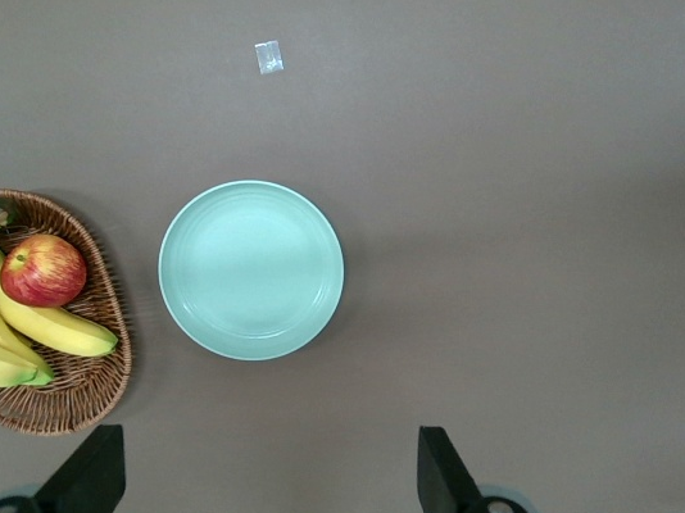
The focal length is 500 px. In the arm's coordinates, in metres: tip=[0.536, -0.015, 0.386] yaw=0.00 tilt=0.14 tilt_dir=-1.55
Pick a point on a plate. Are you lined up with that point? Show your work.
Plate: pixel (250, 266)
Spot straight below the gripper: (293, 227)
Error right in the picture ≈ -0.047 m
Error up in the picture ≈ -0.042 m
Picture right, in the arm's axes = (cos(yaw), sin(yaw)) = (cos(0.00), sin(0.00)) = (1.000, 0.000)
Picture up, in the arm's axes = (-sin(yaw), cos(yaw)) = (0.000, 1.000)
Move = error right × picture right + error up × picture up = -0.047 × (1.000, 0.000) + (-0.042) × (0.000, 1.000) = (-0.047, -0.042) m
New position = tip + move = (0.536, -0.015) + (-0.047, -0.042) = (0.489, -0.057) m
Distance to move = √((-0.047)² + (-0.042)²) = 0.063 m
Lined up (within 0.02 m)? 0.063 ≥ 0.02, so no
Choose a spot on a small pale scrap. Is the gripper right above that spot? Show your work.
Small pale scrap: pixel (270, 58)
Spot straight below the gripper: (293, 227)
Error right in the picture ≈ -0.020 m
Error up in the picture ≈ 0.175 m
Picture right, in the arm's axes = (cos(yaw), sin(yaw)) = (cos(0.00), sin(0.00)) = (1.000, 0.000)
Picture up, in the arm's axes = (-sin(yaw), cos(yaw)) = (0.000, 1.000)
Move = error right × picture right + error up × picture up = -0.020 × (1.000, 0.000) + 0.175 × (0.000, 1.000) = (-0.020, 0.175) m
New position = tip + move = (0.536, -0.015) + (-0.020, 0.175) = (0.516, 0.160) m
Distance to move = √((-0.020)² + 0.175²) = 0.176 m
Lined up (within 0.02 m)? 0.176 ≥ 0.02, so no
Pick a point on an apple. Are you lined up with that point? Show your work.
Apple: pixel (45, 268)
Spot straight below the gripper: (293, 227)
Error right in the picture ≈ -0.237 m
Error up in the picture ≈ -0.023 m
Picture right, in the arm's axes = (cos(yaw), sin(yaw)) = (cos(0.00), sin(0.00)) = (1.000, 0.000)
Picture up, in the arm's axes = (-sin(yaw), cos(yaw)) = (0.000, 1.000)
Move = error right × picture right + error up × picture up = -0.237 × (1.000, 0.000) + (-0.023) × (0.000, 1.000) = (-0.237, -0.023) m
New position = tip + move = (0.536, -0.015) + (-0.237, -0.023) = (0.299, -0.038) m
Distance to move = √((-0.237)² + (-0.023)²) = 0.238 m
Lined up (within 0.02 m)? 0.238 ≥ 0.02, so no
